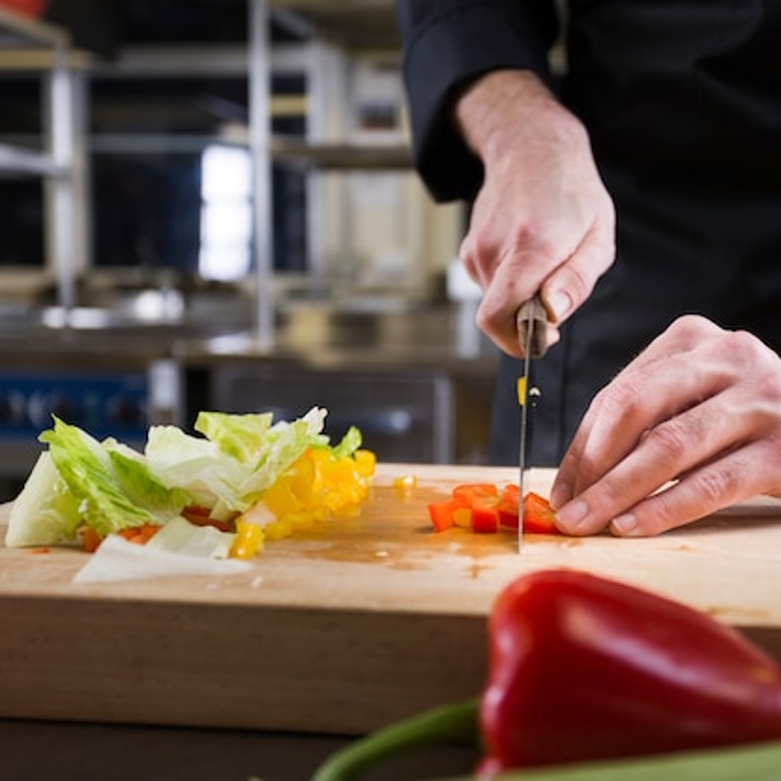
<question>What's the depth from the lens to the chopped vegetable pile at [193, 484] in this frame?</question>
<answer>0.795 m</answer>
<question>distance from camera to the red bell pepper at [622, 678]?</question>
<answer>0.547 m</answer>
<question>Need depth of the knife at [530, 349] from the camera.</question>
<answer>0.852 m</answer>
